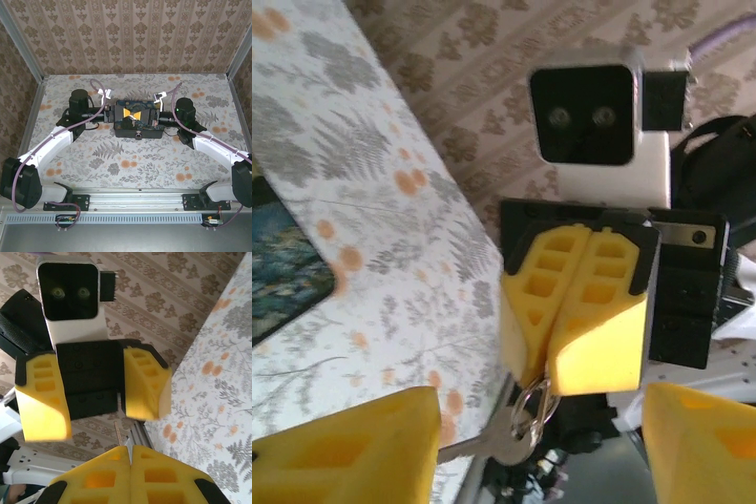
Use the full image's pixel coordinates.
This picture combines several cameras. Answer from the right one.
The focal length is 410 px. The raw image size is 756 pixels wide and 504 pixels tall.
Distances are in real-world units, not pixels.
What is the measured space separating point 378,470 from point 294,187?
16.53 inches

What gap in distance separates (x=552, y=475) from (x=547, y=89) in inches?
22.72

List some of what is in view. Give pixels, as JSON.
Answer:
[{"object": "key", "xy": [492, 443]}]

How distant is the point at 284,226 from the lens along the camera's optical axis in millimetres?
291

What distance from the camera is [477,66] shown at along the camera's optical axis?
0.685m

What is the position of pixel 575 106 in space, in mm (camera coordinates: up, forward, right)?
(56, 155, 27)

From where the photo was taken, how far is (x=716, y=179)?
21.6 cm

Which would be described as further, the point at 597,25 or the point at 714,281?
the point at 597,25

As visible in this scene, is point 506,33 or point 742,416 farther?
point 506,33

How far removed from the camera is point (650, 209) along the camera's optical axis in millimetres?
182

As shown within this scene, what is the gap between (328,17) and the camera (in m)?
0.600

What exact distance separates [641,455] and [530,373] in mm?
918

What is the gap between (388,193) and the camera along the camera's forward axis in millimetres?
548

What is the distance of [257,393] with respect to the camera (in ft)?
1.036

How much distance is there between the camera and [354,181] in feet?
1.642

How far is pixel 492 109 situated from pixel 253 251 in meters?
0.522

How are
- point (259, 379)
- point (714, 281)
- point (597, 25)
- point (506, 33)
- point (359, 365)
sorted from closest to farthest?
point (714, 281)
point (259, 379)
point (359, 365)
point (597, 25)
point (506, 33)

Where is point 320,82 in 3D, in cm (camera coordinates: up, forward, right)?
(21.3, 52.7, -22.9)
